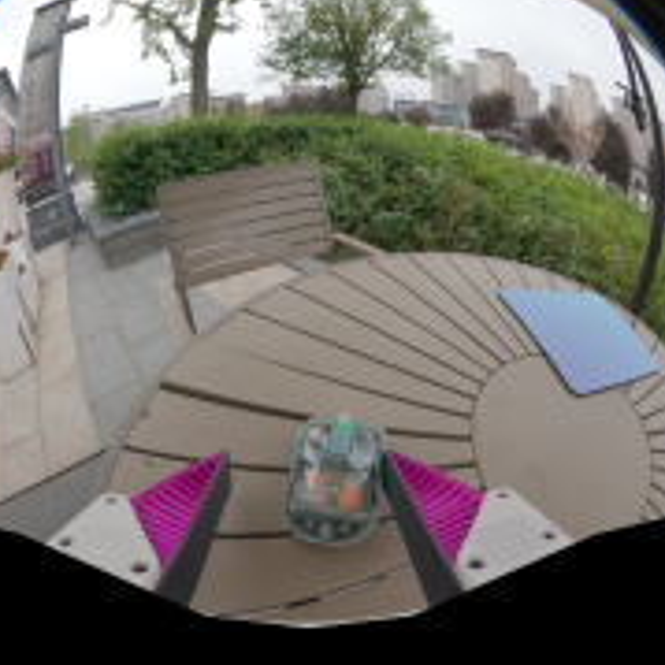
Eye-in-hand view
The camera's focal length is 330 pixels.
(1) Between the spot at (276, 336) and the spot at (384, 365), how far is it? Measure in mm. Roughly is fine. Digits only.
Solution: 115
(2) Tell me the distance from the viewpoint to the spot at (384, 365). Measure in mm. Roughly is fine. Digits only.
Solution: 302
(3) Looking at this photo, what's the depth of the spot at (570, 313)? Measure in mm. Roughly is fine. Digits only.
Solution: 383
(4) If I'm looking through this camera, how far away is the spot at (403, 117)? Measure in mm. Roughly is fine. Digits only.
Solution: 5285
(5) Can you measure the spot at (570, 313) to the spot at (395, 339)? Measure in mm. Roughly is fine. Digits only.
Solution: 293
